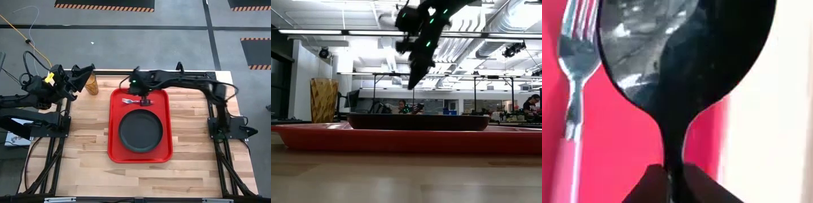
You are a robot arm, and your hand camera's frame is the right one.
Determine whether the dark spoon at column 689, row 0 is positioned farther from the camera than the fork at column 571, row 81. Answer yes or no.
no
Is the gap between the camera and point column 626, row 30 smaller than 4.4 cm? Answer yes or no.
no
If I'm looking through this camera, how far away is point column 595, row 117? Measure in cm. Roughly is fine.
22
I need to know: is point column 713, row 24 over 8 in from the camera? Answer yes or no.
no
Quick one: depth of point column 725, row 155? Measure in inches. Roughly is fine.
10
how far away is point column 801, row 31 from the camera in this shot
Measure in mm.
293
